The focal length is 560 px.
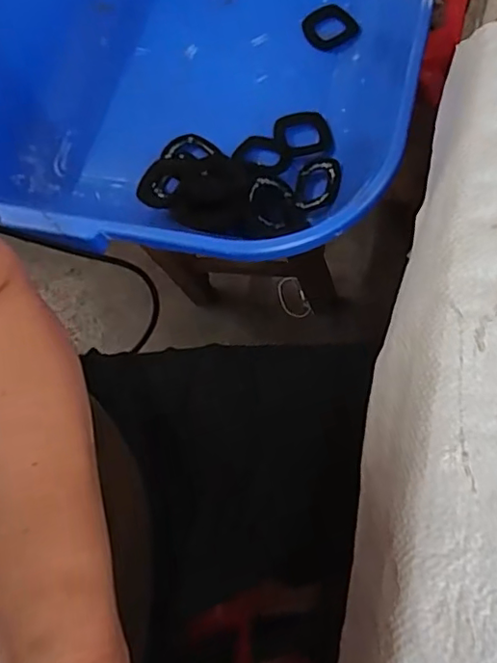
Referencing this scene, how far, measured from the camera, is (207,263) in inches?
35.91

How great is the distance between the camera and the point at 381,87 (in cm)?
59.2

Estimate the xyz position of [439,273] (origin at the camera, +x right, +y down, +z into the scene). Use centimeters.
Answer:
(10.9, -3.4, 30.4)

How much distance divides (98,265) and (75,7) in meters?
0.514

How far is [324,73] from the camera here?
0.652 meters

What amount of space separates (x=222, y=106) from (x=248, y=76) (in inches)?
1.92

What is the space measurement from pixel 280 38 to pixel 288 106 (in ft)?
0.331

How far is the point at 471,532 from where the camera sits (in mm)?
259

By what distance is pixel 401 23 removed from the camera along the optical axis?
610mm

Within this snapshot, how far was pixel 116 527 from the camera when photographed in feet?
1.265

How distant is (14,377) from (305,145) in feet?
1.492

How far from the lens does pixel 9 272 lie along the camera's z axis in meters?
0.271

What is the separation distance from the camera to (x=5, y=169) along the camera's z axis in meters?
0.672

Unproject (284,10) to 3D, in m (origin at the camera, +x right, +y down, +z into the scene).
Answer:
(0.047, -0.420, 0.688)

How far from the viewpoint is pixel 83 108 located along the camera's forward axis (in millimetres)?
714

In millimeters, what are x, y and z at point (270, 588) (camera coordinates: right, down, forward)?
(30, 262, 636)
